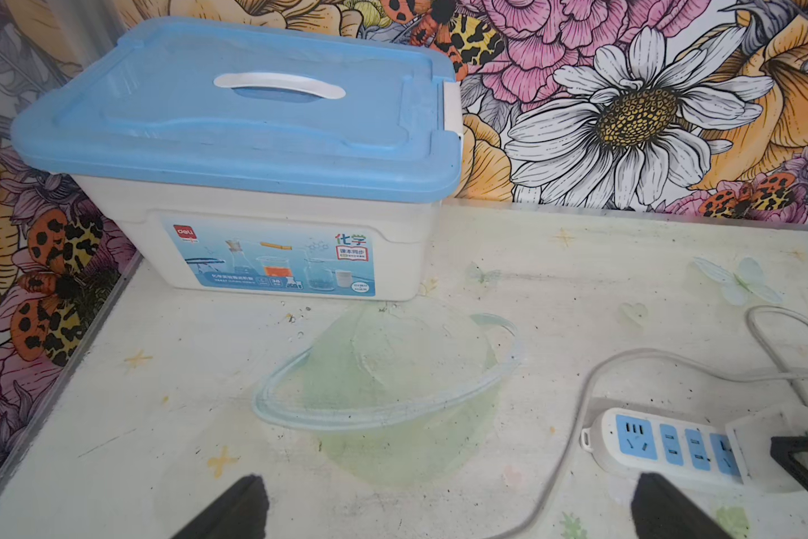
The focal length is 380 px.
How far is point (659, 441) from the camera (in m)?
0.346
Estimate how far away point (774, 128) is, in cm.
54.8
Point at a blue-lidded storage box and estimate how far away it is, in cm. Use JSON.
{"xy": [264, 152], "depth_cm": 29.2}
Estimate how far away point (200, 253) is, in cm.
36.6
